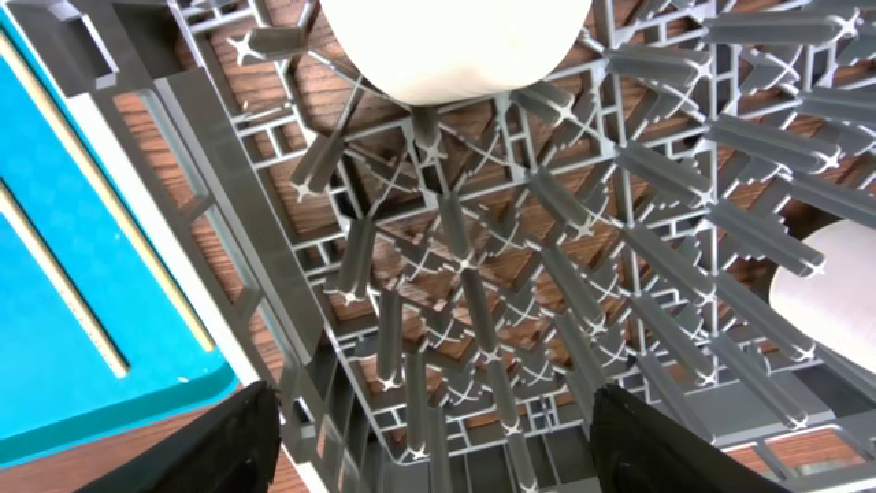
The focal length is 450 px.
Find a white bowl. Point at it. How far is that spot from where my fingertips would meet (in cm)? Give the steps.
Where the fingertips would meet: pixel (433, 407), depth: about 9.5 cm
White bowl: pixel (459, 40), depth: about 13.0 cm
Ahead = object depth - fingertip depth = 13.0 - 9.5 = 3.5 cm
Right of the fingertips: about 0.8 cm
Down from the fingertips: about -9.5 cm
Distance = sqrt(ahead^2 + right^2 + down^2) = sqrt(3.5^2 + 0.8^2 + (-9.5)^2) = 10.2 cm
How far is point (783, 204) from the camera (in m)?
0.273
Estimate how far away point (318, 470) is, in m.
0.234
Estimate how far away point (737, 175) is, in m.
0.265
